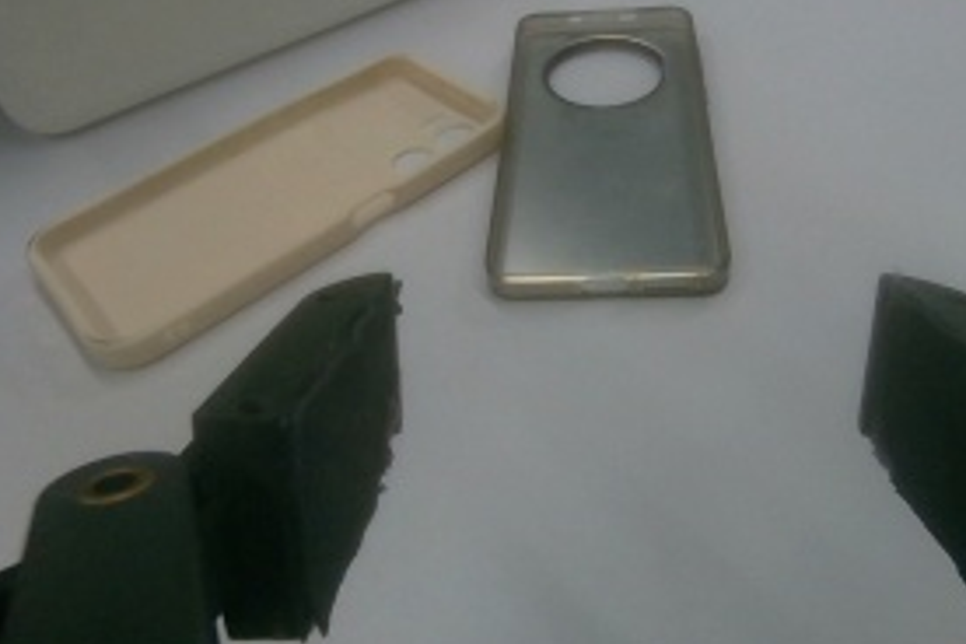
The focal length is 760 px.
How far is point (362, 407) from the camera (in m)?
0.083
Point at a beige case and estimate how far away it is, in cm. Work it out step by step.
Position in the image: (246, 204)
Edge pixels: (61, 314), (484, 95)
Apparent span = √((484 − 61)² + (314 − 95)²) = 476 px
Actual span ≈ 17.0 cm
Depth = focal length × actual span ÷ apparent span = 760 × 17.0 ÷ 476 = 27.1 cm
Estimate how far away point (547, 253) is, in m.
0.257
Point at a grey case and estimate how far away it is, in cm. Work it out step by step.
Position in the image: (614, 169)
Edge pixels: (502, 156), (712, 150)
Apparent span = √((712 − 502)² + (156 − 150)²) = 210 px
Actual span ≈ 7.9 cm
Depth = focal length × actual span ÷ apparent span = 760 × 7.9 ÷ 210 = 28.6 cm
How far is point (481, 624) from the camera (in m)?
0.176
